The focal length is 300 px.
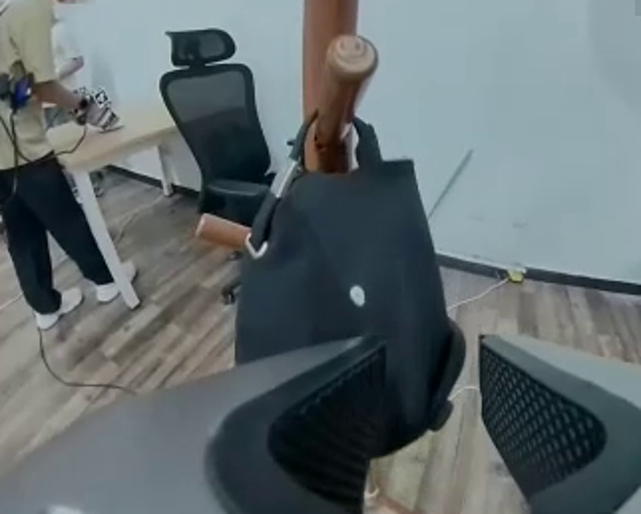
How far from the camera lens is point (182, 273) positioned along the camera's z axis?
1.759m

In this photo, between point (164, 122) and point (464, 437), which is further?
point (164, 122)

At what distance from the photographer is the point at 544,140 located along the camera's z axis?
0.986 meters

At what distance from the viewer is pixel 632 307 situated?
1061mm

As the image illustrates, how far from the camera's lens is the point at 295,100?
1.534 m

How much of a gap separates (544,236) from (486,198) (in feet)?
1.243

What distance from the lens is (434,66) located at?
3.507 ft

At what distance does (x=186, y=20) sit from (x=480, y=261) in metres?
2.335

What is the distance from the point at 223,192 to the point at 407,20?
1035mm

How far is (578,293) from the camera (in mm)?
1233

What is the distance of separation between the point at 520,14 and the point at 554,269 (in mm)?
1315

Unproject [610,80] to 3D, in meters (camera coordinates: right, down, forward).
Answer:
(1.137, -0.701, 0.692)

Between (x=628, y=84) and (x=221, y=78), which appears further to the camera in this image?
(x=221, y=78)

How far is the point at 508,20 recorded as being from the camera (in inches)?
31.43

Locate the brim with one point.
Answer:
(415, 357)

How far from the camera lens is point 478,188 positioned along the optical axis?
127.6cm

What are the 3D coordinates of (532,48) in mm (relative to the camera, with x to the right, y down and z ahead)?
(805, -841, 809)

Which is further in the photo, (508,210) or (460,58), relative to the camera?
(508,210)
